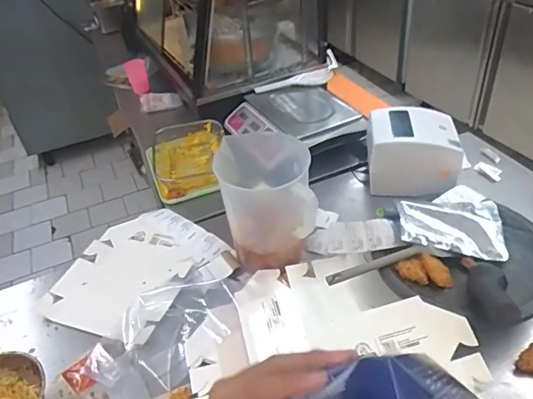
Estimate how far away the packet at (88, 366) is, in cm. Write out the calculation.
Edges: (71, 389), (123, 347)
Real size ≈ 12.6 cm
Apparent size = sqrt((123 - 71)^2 + (389 - 347)^2) = 67 px
Focal length ≈ 460 px
Distance from the camera = focal length * real size / apparent size = 460 * 12.6 / 67 = 86.5 cm
